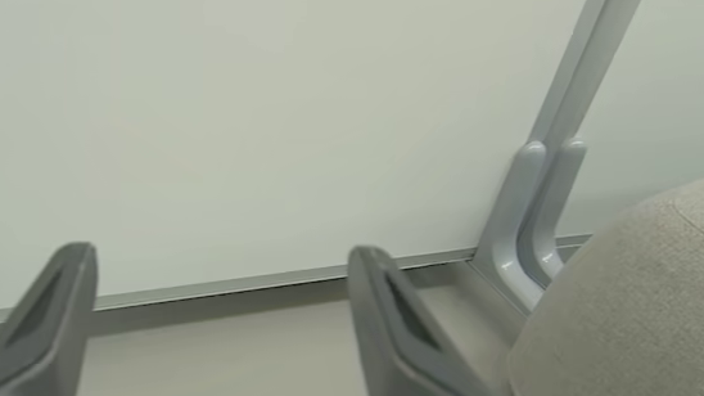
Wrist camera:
- Does the camera see pixel (531,230) from a shorter distance than pixel (650,214)? True or false?
- false
- Is the distance from the camera to pixel (400,151) greater than the distance to pixel (44,94)? True or false?
- true
- I'm checking: pixel (93,23) further than 70 centimetres from the camera? True or false?
- false
- Can you tell how far pixel (261,25) is from the camera in cm?
- 54.6 centimetres
- Give me the depth of pixel (186,106). Give it in cm.
- 55.1 centimetres
- Please compute the straight-line distance between pixel (400,151) and pixel (93,23). Give it in cm.
- 35.8 centimetres
